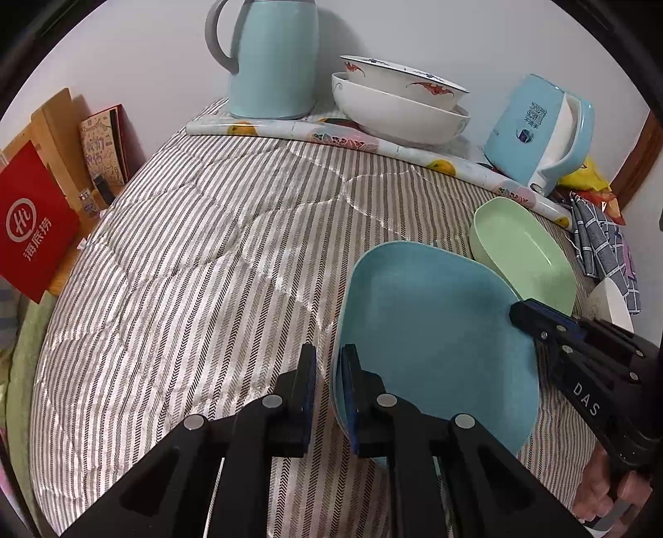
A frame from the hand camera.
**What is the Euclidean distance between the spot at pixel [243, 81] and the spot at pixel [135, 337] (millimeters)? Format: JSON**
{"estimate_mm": 320}

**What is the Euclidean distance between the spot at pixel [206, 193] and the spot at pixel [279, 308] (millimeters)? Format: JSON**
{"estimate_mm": 142}

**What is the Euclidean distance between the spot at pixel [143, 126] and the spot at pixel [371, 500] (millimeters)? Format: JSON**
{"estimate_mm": 736}

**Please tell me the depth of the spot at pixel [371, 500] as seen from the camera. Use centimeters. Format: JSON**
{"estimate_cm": 10.8}

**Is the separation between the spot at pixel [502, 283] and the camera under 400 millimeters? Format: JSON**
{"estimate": true}

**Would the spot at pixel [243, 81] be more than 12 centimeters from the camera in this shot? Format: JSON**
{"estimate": true}

